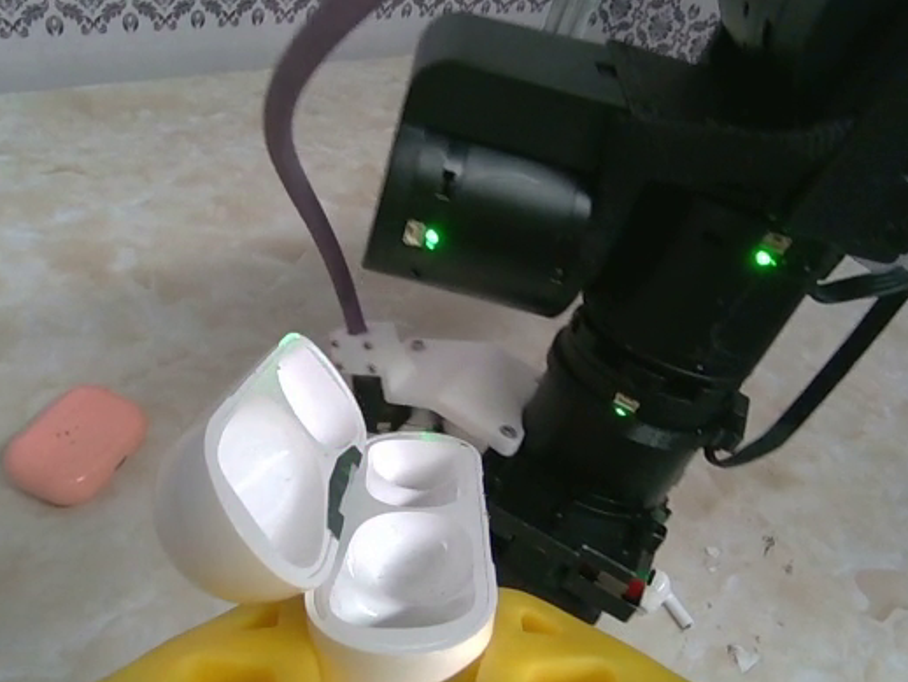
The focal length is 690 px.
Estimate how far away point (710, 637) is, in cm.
32.9
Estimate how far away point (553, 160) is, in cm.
16.7
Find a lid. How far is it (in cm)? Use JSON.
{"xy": [242, 488], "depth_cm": 7.3}
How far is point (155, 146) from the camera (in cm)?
51.8
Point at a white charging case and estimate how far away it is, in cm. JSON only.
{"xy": [402, 584], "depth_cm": 8.0}
